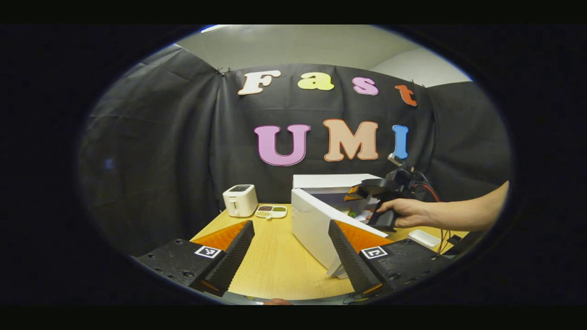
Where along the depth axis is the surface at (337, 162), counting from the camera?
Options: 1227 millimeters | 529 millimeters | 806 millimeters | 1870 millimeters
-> 806 millimeters
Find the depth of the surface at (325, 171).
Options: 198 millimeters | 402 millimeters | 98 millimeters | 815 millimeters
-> 815 millimeters
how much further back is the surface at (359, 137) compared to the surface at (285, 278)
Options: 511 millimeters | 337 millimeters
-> 511 millimeters
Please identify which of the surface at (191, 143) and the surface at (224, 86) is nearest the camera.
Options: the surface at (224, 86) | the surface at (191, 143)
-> the surface at (191, 143)
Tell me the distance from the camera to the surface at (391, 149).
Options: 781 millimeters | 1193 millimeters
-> 781 millimeters
